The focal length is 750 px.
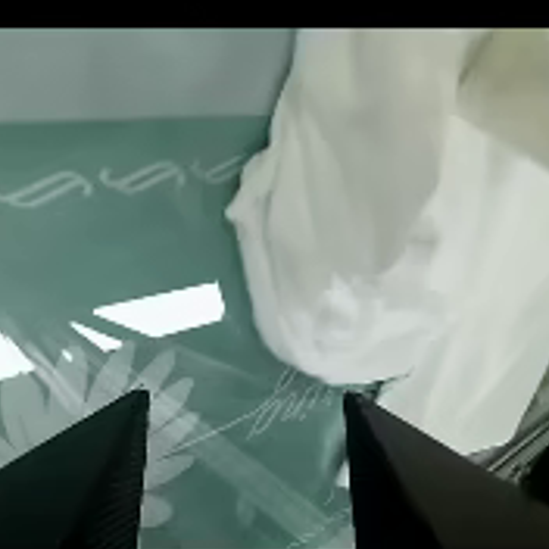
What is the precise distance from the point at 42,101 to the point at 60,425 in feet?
0.340

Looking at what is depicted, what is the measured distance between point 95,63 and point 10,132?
3.0cm

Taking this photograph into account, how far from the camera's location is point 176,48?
0.217 m

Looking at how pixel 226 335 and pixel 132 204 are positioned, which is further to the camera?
pixel 226 335

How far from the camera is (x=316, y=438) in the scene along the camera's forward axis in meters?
0.374

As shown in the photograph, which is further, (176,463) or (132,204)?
(176,463)

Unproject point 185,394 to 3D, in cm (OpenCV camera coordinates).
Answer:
(-3.3, 4.5, 27.8)

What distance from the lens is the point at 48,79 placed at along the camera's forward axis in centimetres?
18.9

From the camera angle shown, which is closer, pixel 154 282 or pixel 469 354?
pixel 154 282

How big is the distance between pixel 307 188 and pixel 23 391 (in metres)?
0.125

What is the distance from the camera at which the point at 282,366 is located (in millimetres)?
323

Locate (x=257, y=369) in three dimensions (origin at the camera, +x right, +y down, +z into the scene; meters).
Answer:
(-0.007, 0.039, 0.309)

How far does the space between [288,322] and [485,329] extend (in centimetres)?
20.6

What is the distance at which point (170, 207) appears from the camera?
237 mm

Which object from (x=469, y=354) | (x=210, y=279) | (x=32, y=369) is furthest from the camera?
(x=469, y=354)

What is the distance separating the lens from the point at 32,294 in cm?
20.9

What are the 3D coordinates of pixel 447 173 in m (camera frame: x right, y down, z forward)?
(0.082, -0.048, 0.358)

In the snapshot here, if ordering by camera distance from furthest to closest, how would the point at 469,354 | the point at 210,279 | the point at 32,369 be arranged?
the point at 469,354 > the point at 210,279 > the point at 32,369

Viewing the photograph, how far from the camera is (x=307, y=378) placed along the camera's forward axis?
0.343m

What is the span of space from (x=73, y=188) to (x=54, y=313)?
0.124 ft

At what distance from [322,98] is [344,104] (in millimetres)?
11

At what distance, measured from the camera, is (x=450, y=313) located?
0.413m

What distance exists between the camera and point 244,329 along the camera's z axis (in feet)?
0.957
